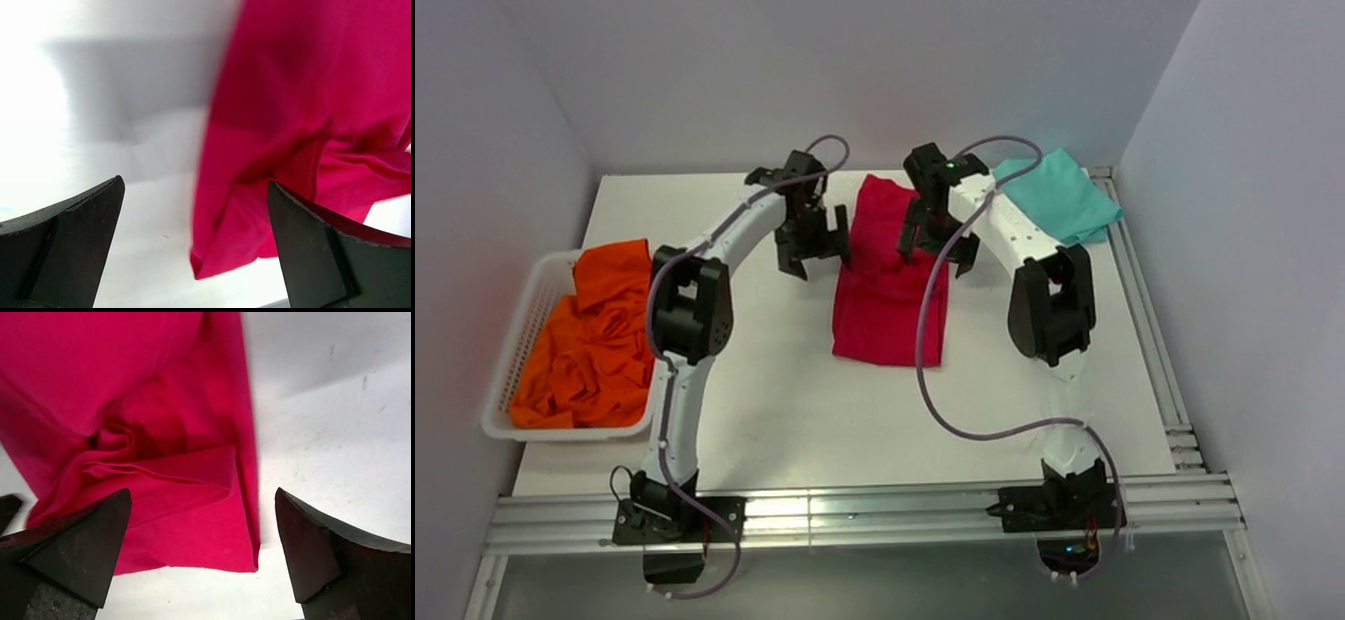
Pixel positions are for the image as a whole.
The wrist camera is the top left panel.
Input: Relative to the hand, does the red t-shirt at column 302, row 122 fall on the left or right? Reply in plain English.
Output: For alignment with the red t-shirt at column 302, row 122, the direction of travel is right.
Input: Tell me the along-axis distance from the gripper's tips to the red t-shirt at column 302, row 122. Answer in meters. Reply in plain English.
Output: Moving straight along its axis, the tool tip reaches the level of the red t-shirt at column 302, row 122 after 0.046 m.
